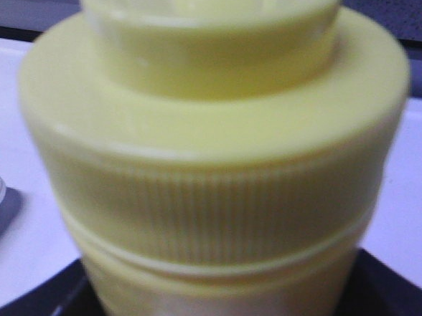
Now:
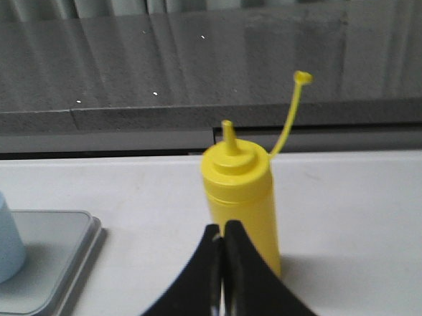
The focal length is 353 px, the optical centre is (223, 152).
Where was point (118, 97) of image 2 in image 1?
out of view
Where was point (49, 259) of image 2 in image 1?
out of view
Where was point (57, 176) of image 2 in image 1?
out of view
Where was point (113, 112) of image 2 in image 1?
out of view
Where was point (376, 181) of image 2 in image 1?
out of view
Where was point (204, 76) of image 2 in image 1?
out of view
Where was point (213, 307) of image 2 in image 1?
on the gripper
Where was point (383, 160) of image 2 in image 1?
out of view
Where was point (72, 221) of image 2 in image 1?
out of view
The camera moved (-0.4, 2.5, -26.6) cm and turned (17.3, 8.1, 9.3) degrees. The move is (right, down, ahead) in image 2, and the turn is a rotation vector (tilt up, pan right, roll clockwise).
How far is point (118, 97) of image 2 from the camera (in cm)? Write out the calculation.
Same point in image 1: out of view, so can't triangulate
Depth by eye ≈ 58.8 cm
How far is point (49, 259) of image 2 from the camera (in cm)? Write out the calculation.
Same point in image 1: out of view, so can't triangulate
Depth by eye ≈ 39.3 cm
